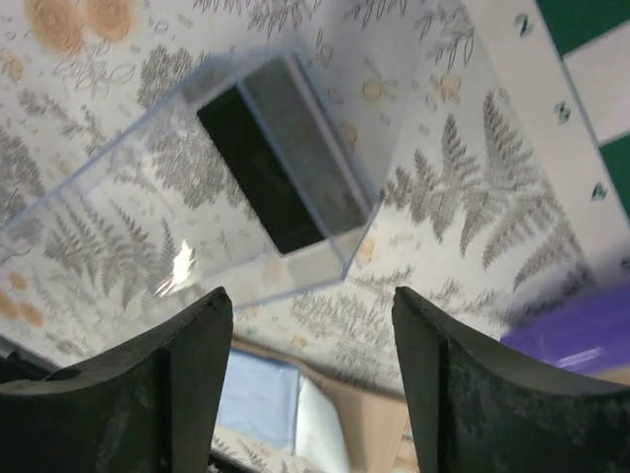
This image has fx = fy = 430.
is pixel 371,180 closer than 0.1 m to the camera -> Nope
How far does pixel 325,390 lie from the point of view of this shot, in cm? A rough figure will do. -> The camera is 29 cm from pixel 325,390.
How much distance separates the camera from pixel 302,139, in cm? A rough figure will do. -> Looks like 20 cm.
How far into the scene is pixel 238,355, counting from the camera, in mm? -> Roughly 296 mm.
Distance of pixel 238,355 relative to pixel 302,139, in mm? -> I'd say 165 mm.
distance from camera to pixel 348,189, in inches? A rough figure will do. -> I'd estimate 8 in.
